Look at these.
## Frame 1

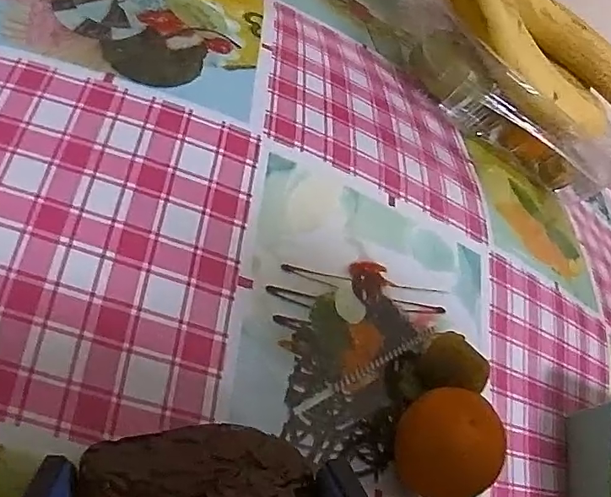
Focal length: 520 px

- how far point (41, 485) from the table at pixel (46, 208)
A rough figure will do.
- 88 mm
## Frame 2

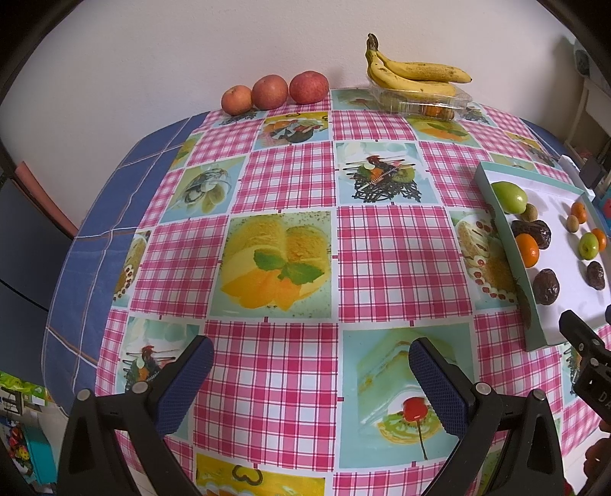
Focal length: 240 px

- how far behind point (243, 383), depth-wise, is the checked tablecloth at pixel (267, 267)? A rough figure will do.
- 49 mm
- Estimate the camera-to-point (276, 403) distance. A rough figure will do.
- 164 mm
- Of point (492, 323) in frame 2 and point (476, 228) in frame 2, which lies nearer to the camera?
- point (492, 323) in frame 2
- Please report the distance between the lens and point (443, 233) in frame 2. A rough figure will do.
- 214 mm
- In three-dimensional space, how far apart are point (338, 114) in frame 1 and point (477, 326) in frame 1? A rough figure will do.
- 113 mm
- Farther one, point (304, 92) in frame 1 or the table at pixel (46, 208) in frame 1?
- point (304, 92) in frame 1
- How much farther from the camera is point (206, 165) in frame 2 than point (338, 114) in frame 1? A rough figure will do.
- 92 mm
